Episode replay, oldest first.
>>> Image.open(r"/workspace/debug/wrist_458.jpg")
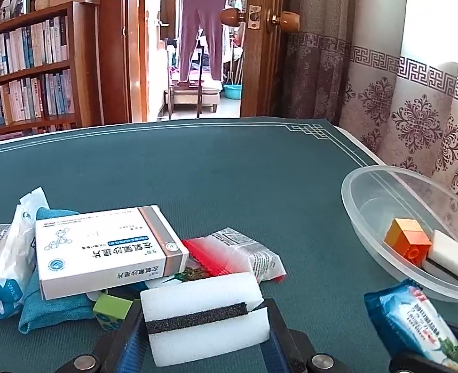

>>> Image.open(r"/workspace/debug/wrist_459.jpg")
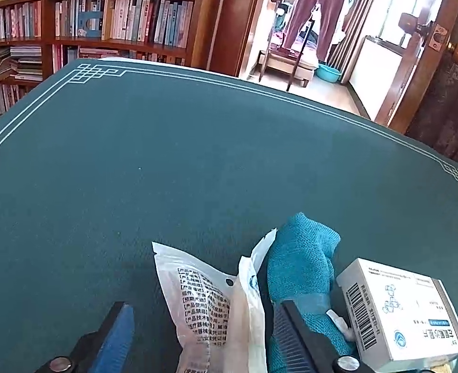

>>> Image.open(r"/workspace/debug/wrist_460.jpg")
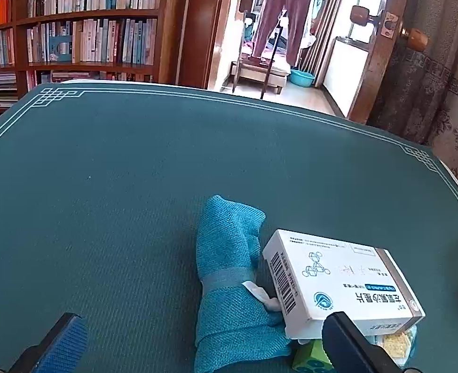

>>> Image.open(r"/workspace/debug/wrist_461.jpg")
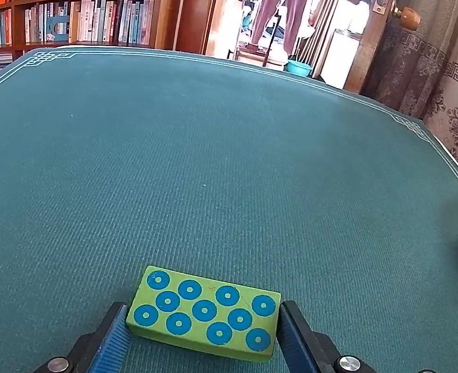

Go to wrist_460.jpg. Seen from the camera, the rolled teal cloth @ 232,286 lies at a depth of 150 millimetres.
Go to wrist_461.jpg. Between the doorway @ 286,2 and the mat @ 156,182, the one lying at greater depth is the doorway.
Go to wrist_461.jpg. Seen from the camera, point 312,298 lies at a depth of 149 millimetres.
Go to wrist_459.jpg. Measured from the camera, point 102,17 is 1065 millimetres away.
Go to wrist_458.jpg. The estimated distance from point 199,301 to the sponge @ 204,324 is 8 millimetres.
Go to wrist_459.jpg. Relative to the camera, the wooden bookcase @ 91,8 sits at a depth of 1048 millimetres.
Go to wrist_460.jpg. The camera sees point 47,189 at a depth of 229 millimetres.
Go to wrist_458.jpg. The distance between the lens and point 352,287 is 225 millimetres.
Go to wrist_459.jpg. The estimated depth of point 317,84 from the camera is 3413 millimetres.
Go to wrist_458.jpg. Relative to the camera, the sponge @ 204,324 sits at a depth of 90 millimetres.
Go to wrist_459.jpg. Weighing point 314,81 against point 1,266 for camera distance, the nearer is point 1,266.
